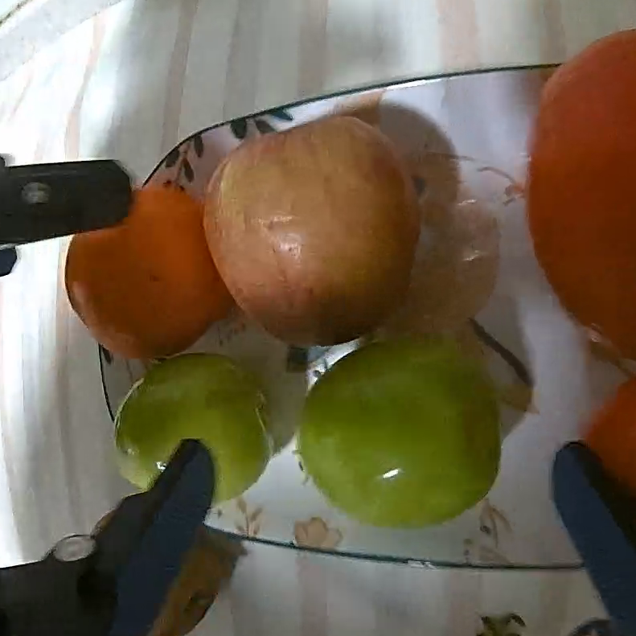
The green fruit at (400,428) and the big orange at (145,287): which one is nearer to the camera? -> green fruit
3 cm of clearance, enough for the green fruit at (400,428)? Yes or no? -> no
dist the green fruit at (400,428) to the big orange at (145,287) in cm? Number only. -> 9.6
